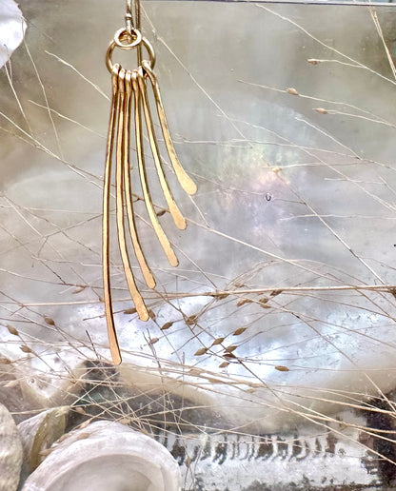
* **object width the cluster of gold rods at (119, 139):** 0.6 in
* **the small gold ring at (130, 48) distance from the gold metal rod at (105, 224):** 1.2 in
